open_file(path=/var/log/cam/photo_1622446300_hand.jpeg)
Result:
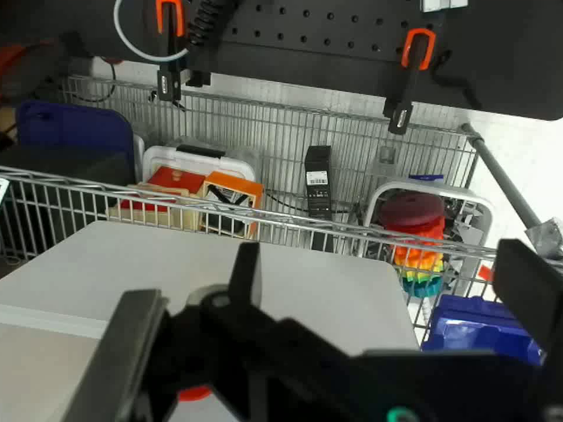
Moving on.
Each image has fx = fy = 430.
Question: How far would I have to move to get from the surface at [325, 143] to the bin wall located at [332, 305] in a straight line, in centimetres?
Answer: It's about 69.7cm.

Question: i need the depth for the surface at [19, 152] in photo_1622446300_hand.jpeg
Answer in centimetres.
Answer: I'd say 101.0cm.

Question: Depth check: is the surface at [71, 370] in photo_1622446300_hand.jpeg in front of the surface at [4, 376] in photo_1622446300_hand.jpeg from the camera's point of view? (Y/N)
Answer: N

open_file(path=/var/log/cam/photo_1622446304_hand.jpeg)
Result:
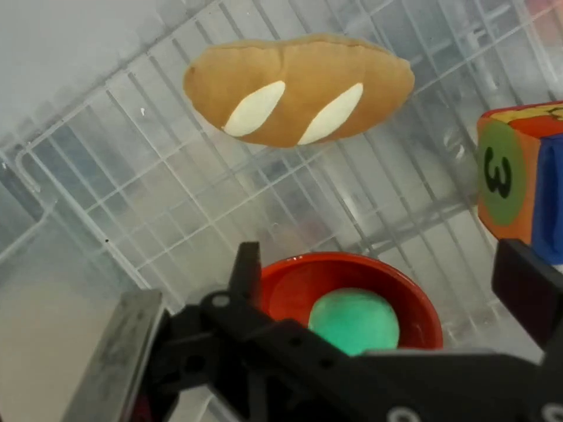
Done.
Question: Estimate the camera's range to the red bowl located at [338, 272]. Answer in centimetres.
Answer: Depth: 31.2cm.

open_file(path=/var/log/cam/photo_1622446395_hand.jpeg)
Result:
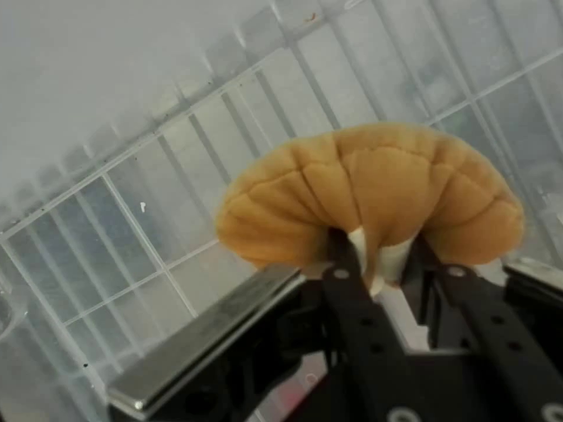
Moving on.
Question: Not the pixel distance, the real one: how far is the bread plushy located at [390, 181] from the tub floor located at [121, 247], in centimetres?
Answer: Roughly 16.3cm in a straight line.

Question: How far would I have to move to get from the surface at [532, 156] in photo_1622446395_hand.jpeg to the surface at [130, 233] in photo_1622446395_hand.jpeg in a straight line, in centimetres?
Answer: It comes to 20.3cm.

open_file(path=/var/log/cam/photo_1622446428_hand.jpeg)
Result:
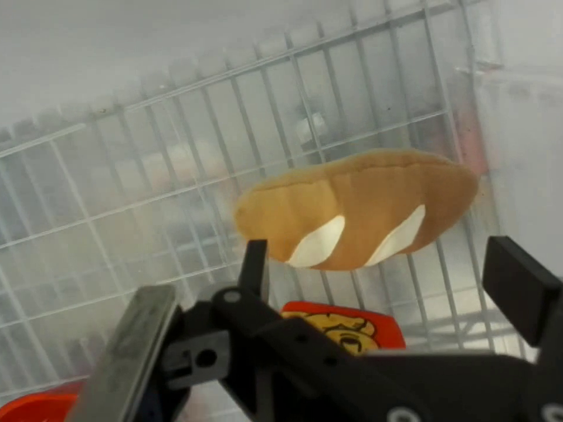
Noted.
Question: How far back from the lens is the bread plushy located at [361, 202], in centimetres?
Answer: That's 19.3cm.

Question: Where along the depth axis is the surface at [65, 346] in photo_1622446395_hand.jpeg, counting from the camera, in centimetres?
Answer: Roughly 26.9cm.

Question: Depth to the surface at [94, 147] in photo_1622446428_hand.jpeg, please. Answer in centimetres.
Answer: 29.8cm from the camera.

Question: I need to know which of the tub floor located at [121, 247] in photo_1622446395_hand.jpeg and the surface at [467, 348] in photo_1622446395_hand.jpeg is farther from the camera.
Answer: It would be the tub floor located at [121, 247] in photo_1622446395_hand.jpeg.

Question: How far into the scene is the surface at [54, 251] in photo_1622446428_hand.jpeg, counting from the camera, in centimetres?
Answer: The surface at [54, 251] in photo_1622446428_hand.jpeg sits about 32.7cm away.

